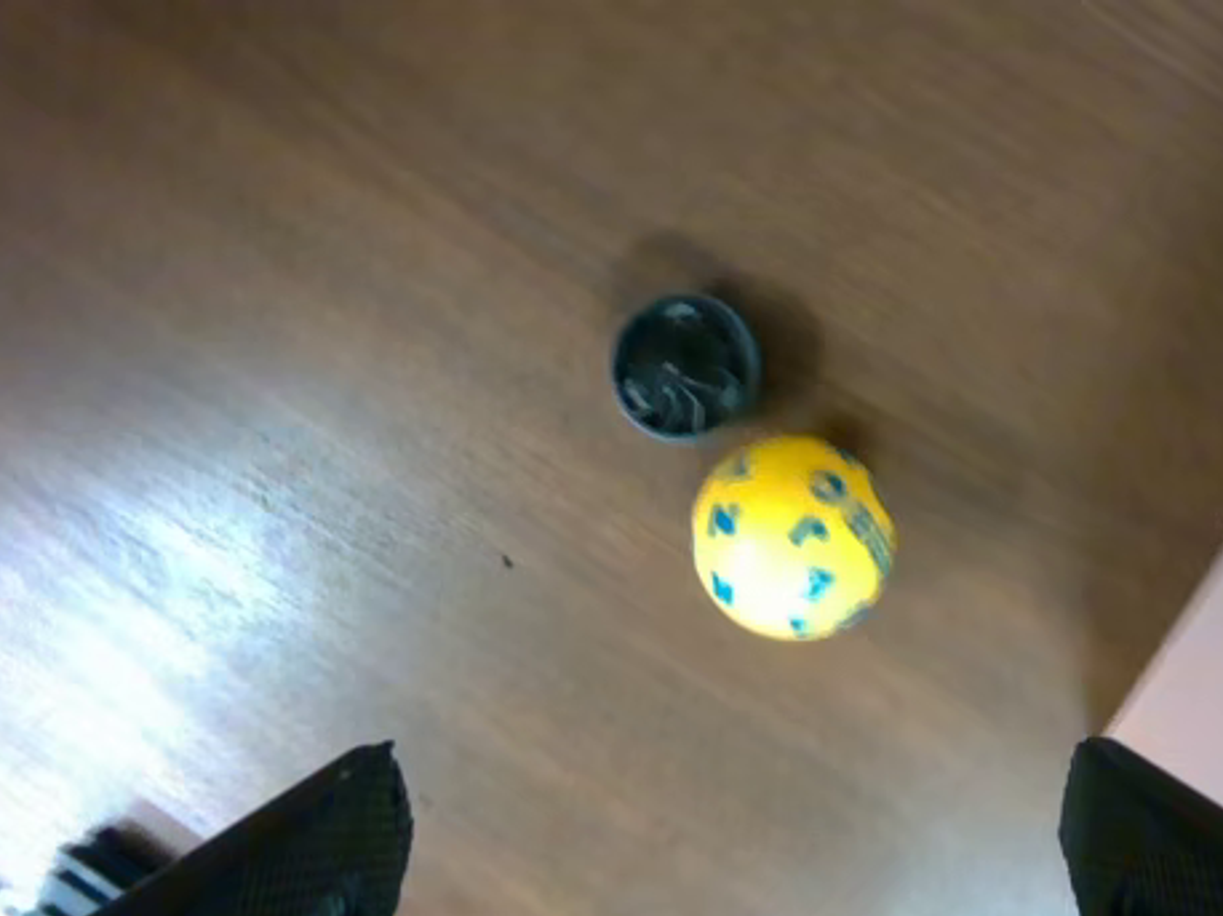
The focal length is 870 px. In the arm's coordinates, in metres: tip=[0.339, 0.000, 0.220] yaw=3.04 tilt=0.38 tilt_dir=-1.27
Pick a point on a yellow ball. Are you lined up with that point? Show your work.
Yellow ball: pixel (789, 519)
Going straight down, the gripper lands at: (825, 534)
Offset right in the picture ≈ -0.010 m
Offset up in the picture ≈ 0.004 m
Picture right, in the arm's axes = (cos(yaw), sin(yaw)) = (cos(3.04), sin(3.04)) = (-0.995, 0.101)
Picture up, in the arm's axes = (-sin(yaw), cos(yaw)) = (-0.101, -0.995)
Move = offset right * picture right + offset up * picture up = -0.010 * (-0.995, 0.101) + 0.004 * (-0.101, -0.995) = (0.010, -0.005) m
New position = tip + move = (0.339, 0.000) + (0.010, -0.005) = (0.349, -0.005) m
Distance to move = sqrt(0.010^2 + (-0.005)^2) = 0.011 m
Lined up (within 0.02 m)? 0.011 < 0.02, so yes
